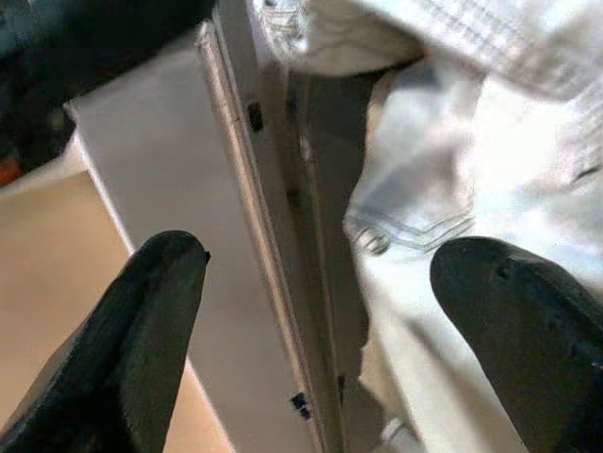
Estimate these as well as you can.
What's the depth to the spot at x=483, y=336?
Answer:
0.090 m
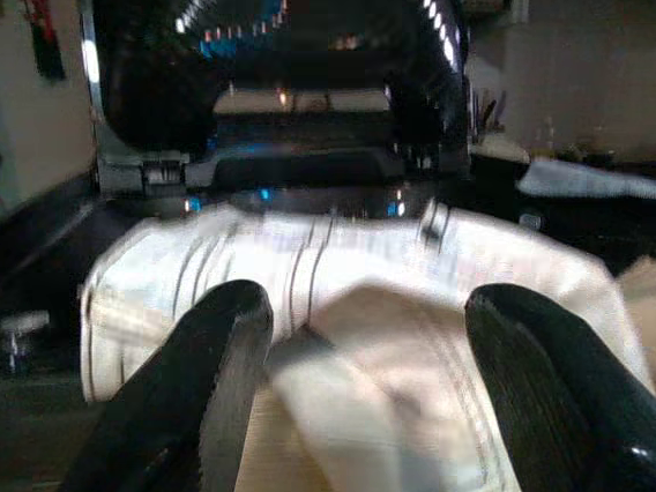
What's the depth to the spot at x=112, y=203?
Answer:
0.499 m
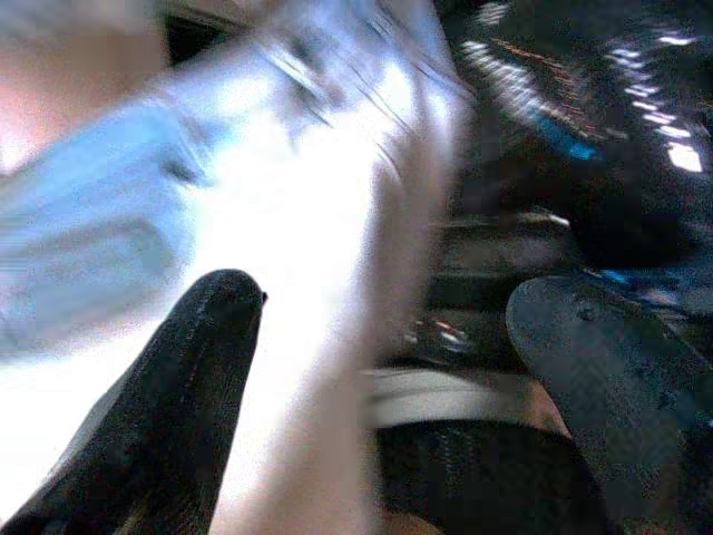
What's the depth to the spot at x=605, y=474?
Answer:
0.075 m
